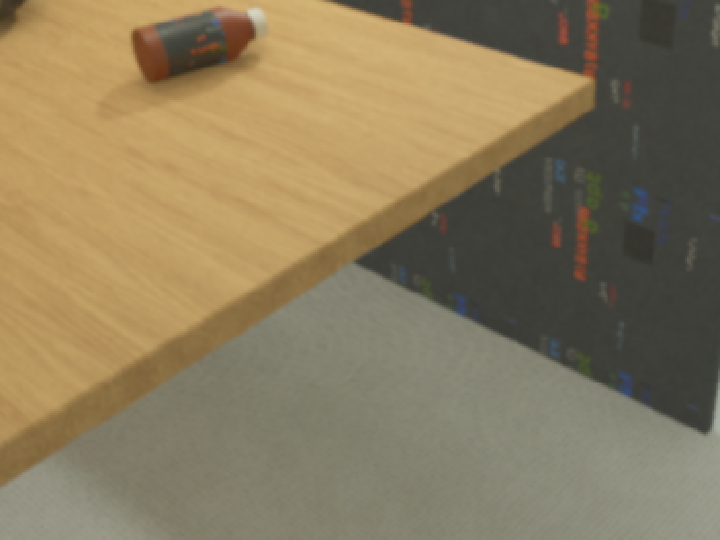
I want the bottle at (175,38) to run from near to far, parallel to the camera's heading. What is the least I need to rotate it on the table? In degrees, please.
Approx. 61°
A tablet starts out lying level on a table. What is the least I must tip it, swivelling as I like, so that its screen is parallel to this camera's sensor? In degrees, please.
Approx. 55°
